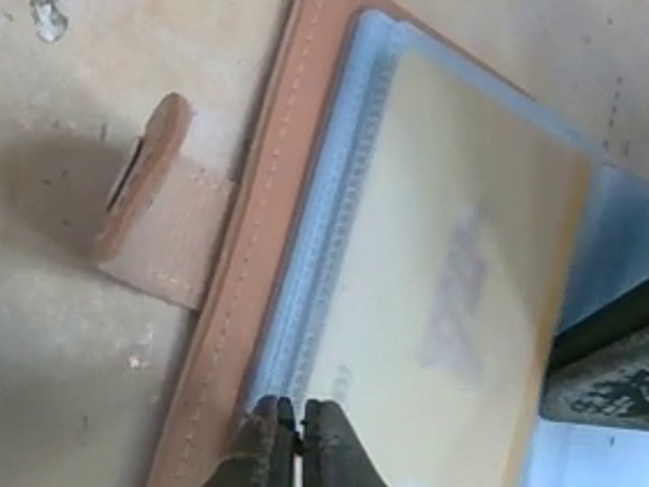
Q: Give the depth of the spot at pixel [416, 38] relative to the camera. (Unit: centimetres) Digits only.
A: 17.8
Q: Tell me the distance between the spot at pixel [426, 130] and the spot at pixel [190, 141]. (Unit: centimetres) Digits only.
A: 4.4
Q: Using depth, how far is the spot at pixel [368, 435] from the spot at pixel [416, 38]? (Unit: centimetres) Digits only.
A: 7.0
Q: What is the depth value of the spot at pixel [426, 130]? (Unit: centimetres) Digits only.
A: 17.8
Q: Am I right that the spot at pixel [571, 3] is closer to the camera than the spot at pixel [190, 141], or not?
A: Nope
